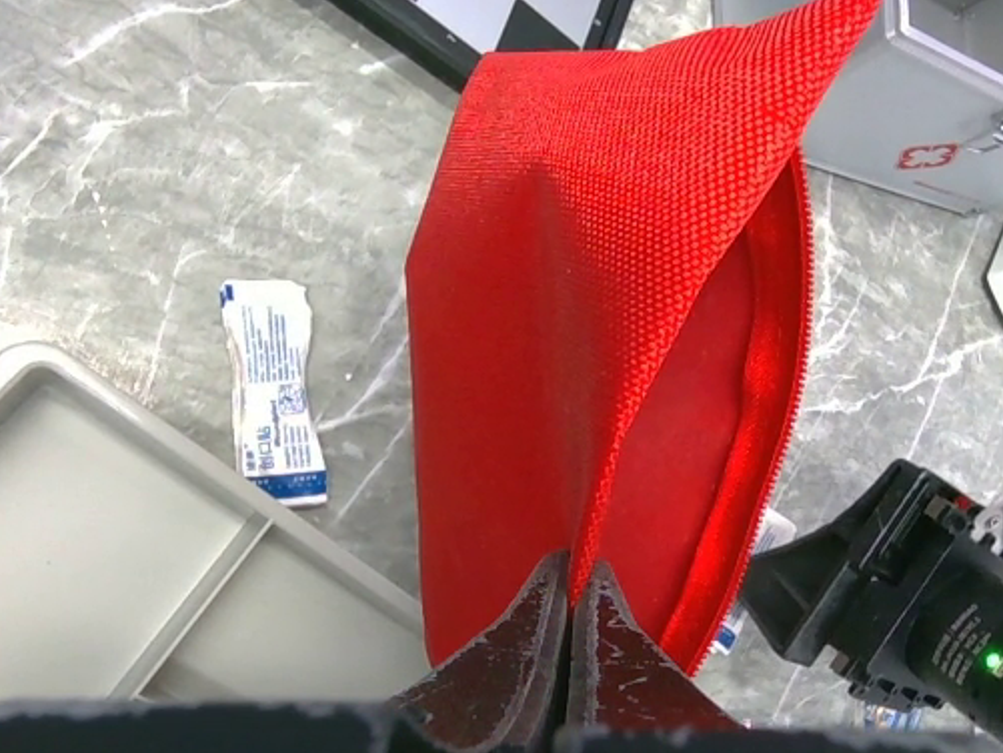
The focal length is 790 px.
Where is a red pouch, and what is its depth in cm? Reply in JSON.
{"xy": [611, 261], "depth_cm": 11.6}
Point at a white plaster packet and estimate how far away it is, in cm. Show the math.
Pixel: (265, 311)
Endpoints: (232, 397), (306, 390)
Apparent size = √((306 − 232)² + (397 − 390)²) = 74 px
Real size ≈ 2.6 cm
Distance from the camera = focal length × real size ÷ apparent size = 790 × 2.6 ÷ 74 = 27.8 cm
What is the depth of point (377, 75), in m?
0.323
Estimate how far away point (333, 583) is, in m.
0.304
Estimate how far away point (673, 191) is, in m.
0.113
